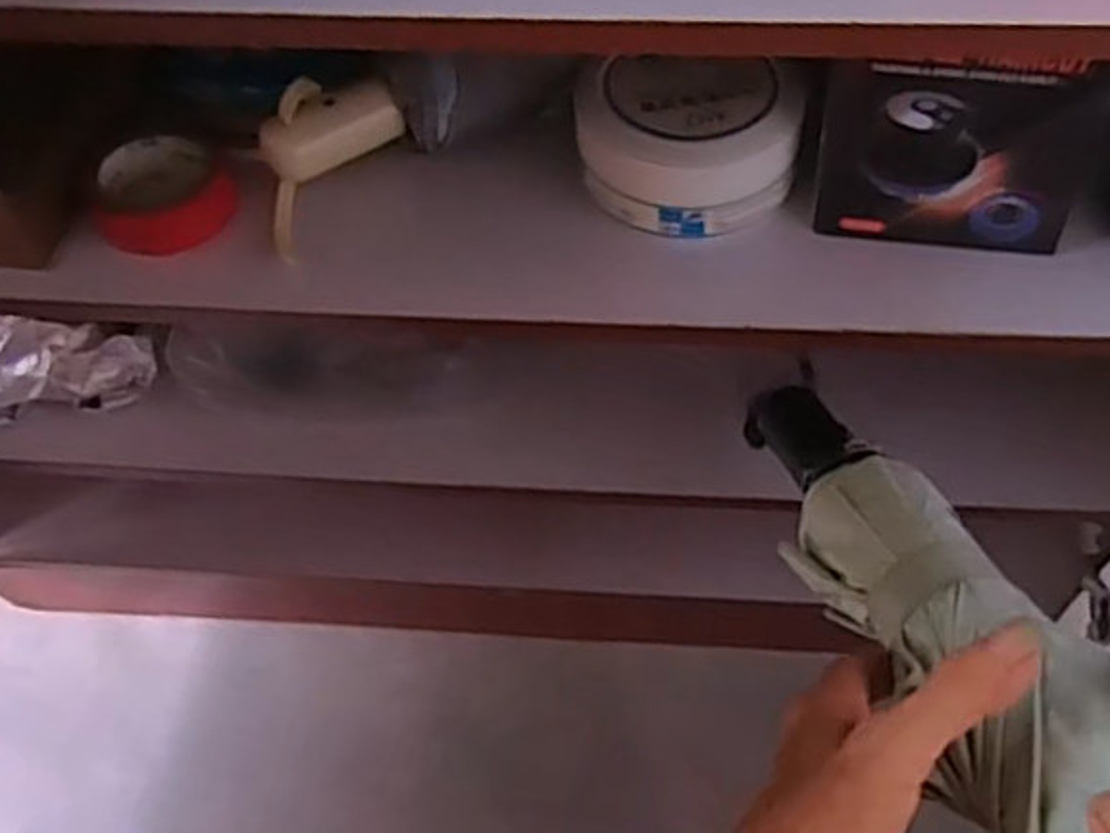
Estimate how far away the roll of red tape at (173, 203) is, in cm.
50.3
